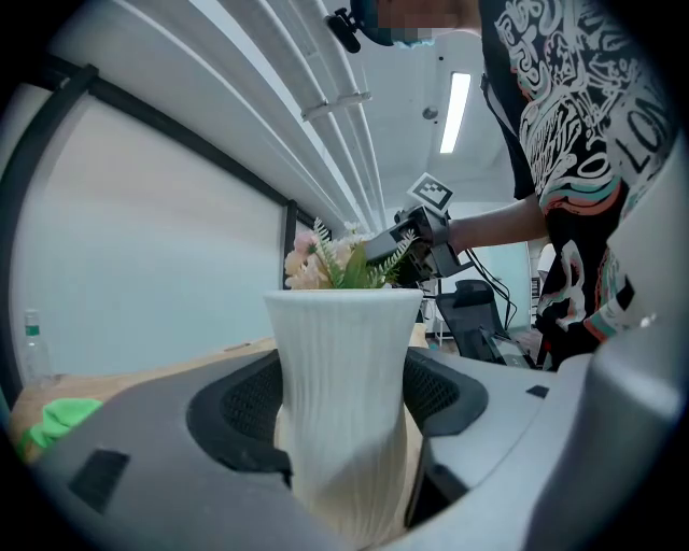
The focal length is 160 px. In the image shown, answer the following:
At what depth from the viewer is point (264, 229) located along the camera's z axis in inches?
48.30

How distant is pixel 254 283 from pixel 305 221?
890 millimetres

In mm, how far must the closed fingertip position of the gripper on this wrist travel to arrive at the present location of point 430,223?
192

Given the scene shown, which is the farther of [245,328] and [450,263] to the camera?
[245,328]

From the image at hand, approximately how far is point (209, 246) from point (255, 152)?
26.01 inches

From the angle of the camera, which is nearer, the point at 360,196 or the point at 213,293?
the point at 213,293

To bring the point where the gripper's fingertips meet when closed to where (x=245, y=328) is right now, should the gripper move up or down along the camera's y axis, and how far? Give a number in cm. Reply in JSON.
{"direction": "down", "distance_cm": 34.5}

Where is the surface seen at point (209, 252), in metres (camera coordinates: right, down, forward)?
(-0.786, -0.119, 0.790)

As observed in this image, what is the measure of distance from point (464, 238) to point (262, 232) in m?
1.324

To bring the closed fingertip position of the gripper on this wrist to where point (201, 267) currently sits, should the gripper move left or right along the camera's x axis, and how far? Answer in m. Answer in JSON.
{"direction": "left", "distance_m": 0.805}

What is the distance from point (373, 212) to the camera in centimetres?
239.2

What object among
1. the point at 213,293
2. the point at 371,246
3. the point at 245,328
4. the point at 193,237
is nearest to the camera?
the point at 371,246

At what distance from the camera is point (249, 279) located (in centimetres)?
108.2

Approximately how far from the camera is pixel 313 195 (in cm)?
139.8

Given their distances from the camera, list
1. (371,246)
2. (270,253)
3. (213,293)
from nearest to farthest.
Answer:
(371,246) < (213,293) < (270,253)

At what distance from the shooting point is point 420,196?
0.213 m

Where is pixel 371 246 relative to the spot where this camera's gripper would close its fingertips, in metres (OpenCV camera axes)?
(0.030, -0.088, 0.106)

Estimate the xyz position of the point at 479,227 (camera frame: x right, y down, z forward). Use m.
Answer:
(0.228, -0.076, 0.223)

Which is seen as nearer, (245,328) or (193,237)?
(193,237)

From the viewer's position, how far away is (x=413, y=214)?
222mm

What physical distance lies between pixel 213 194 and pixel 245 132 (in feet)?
1.351

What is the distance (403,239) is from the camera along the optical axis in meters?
0.226

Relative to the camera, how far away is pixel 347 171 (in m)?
1.344

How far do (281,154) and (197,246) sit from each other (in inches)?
30.33

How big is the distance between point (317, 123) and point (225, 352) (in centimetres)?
132.3

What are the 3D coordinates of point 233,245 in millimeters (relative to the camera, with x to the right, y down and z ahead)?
(-734, -178, 952)

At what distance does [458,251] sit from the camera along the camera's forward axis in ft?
0.777
